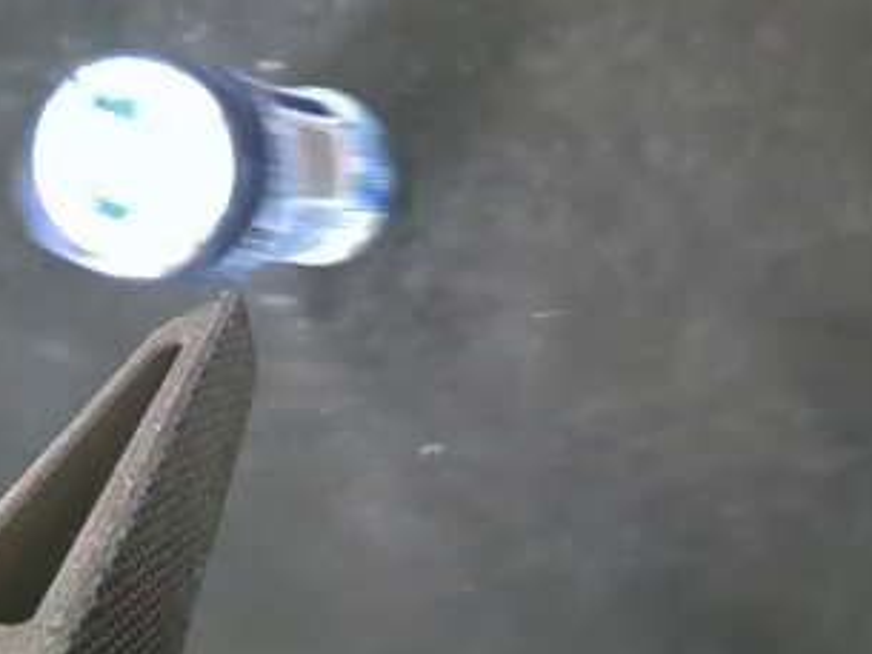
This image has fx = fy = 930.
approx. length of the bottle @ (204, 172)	9.2cm
